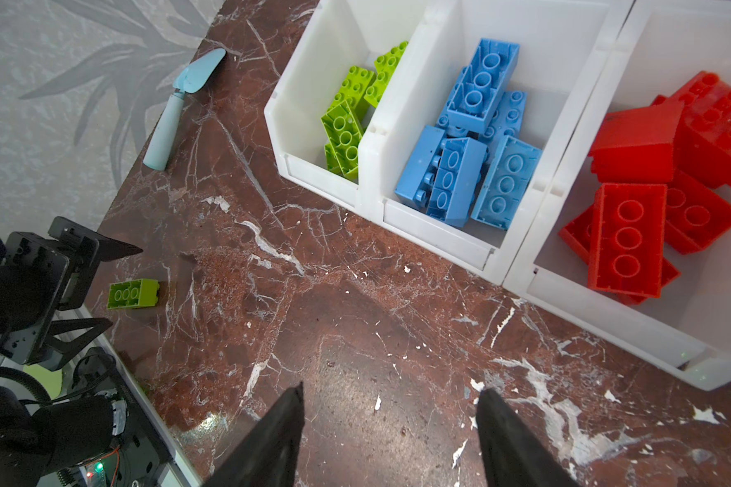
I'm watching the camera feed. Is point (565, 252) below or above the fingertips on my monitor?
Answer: above
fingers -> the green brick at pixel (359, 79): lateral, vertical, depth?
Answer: left: 2.5 centimetres, up: 9.9 centimetres, forward: 28.4 centimetres
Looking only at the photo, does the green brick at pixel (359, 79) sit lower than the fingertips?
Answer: no
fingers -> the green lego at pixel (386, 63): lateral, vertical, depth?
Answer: right: 0.5 centimetres, up: 11.2 centimetres, forward: 27.6 centimetres
